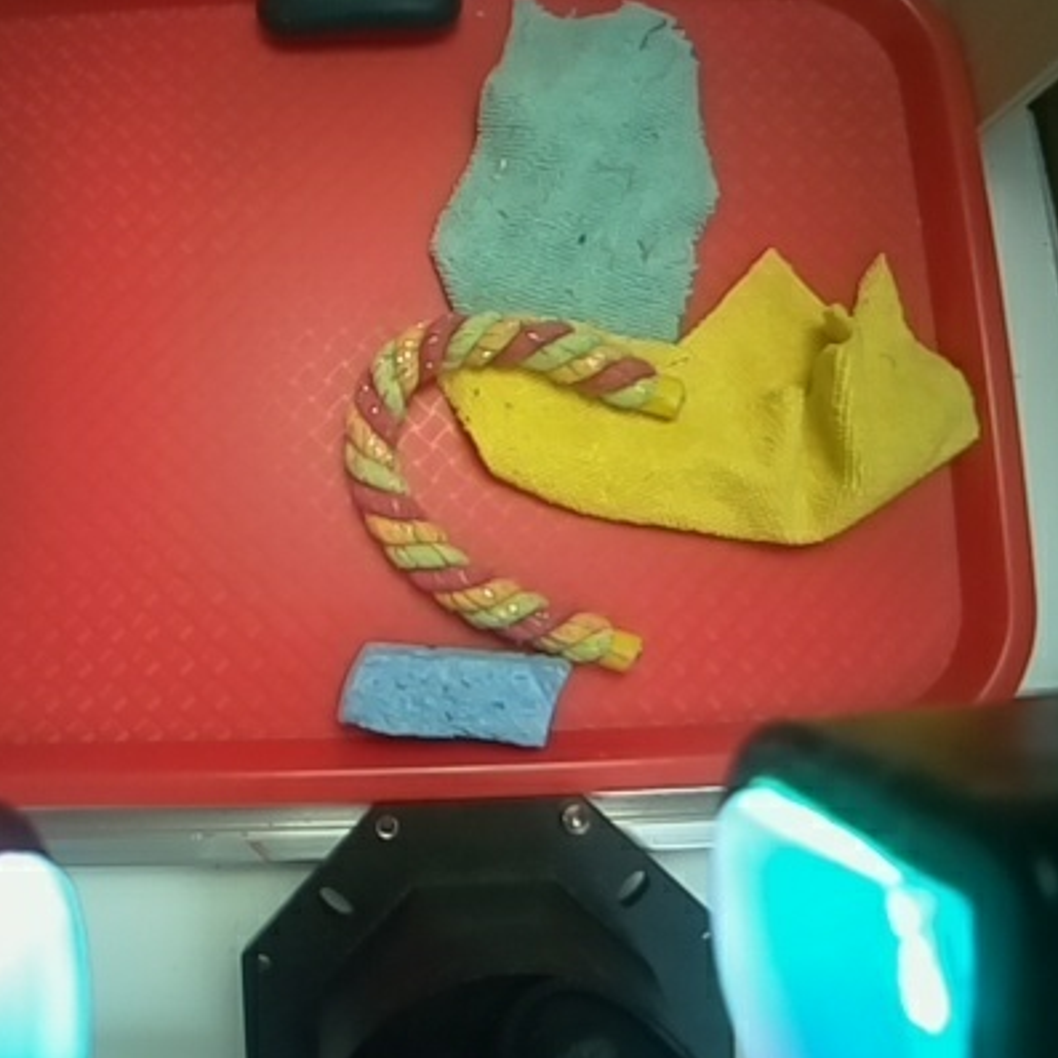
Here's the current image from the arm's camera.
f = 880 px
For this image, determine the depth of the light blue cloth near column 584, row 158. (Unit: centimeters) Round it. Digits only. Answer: 29
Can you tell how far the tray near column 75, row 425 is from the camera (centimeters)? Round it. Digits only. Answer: 29
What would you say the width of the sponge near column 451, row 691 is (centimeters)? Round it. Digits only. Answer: 3
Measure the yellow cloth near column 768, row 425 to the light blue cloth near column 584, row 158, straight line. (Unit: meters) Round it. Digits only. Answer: 0.11
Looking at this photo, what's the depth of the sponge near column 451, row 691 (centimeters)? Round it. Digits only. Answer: 26
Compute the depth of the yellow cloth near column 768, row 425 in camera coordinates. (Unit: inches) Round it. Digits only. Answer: 11
